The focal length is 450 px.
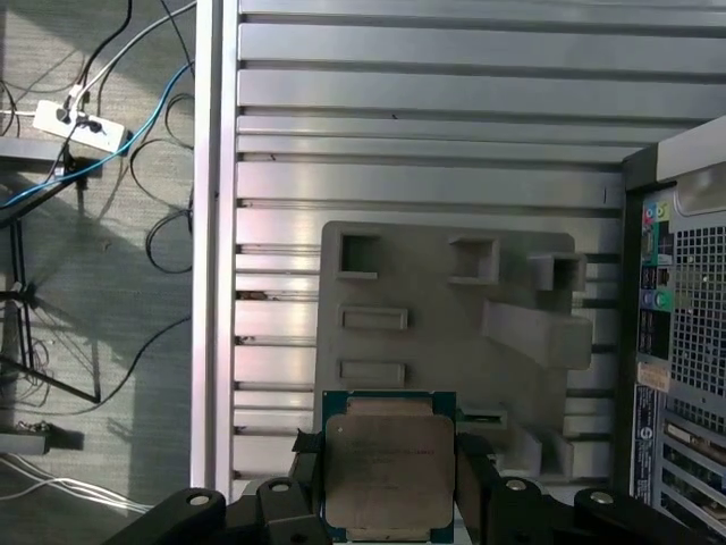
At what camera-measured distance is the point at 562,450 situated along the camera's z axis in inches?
14.17

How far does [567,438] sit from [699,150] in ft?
0.828

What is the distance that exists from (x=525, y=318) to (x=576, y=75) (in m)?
0.243

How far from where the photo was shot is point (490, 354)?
0.386 metres

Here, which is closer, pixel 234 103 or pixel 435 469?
pixel 435 469

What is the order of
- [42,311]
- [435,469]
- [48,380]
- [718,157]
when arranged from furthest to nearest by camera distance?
[42,311]
[48,380]
[718,157]
[435,469]

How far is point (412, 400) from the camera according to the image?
0.543 ft

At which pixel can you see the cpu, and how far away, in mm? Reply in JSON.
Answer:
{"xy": [389, 466], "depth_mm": 147}

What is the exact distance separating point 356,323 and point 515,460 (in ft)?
0.579

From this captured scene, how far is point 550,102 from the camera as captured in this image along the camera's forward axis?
388 millimetres

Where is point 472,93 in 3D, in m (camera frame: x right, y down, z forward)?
(0.096, -0.160, 0.387)

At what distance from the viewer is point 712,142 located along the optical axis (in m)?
0.280

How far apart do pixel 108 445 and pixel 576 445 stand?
4.154ft

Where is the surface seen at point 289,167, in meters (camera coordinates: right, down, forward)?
(-0.061, -0.096, 0.388)

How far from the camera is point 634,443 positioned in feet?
1.241

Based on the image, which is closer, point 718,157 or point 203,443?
point 718,157

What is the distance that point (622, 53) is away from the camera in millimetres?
387

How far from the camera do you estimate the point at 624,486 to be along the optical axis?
0.381m
